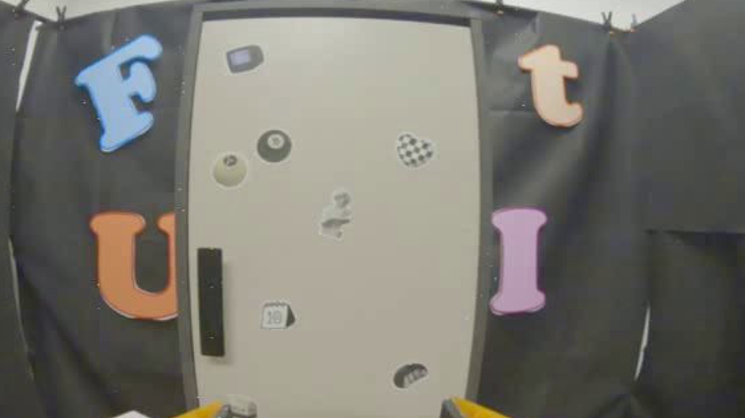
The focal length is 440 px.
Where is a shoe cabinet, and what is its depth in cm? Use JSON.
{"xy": [337, 262], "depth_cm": 52.2}
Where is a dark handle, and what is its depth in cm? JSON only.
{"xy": [210, 303], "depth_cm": 51.9}
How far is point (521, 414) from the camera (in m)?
1.09
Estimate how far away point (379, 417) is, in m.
0.54
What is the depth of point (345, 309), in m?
0.53
